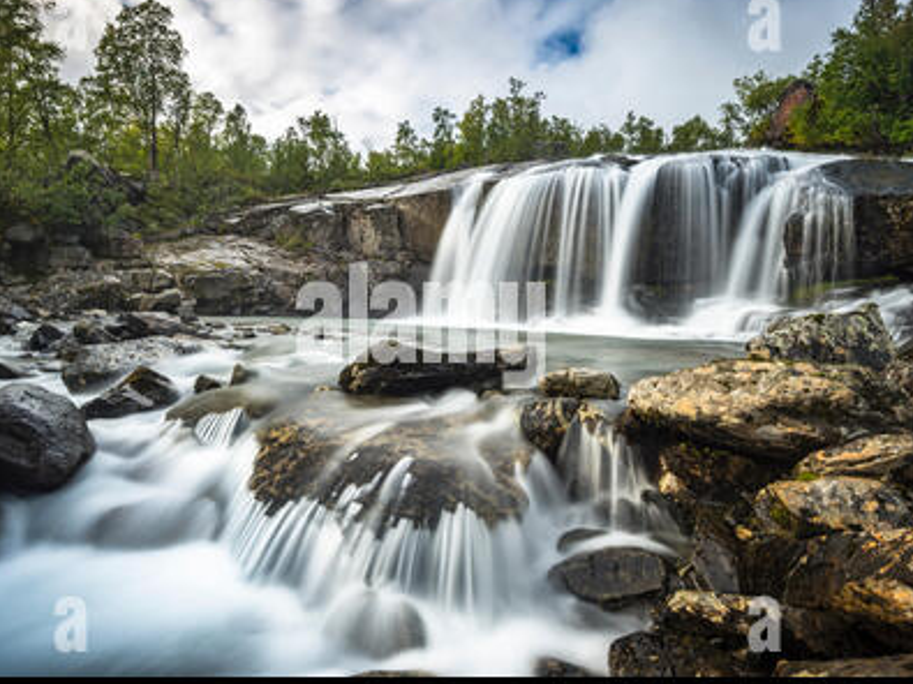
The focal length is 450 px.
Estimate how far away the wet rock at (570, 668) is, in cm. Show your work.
Opposite edges: (534, 674), (599, 675)
Real span ≈ 34.1 cm
Apparent span = √((599 − 534)² + (675 − 674)²) = 65 px
Distance = focal length × real span ÷ apparent span = 450 × 34.1 ÷ 65 = 236.1 cm
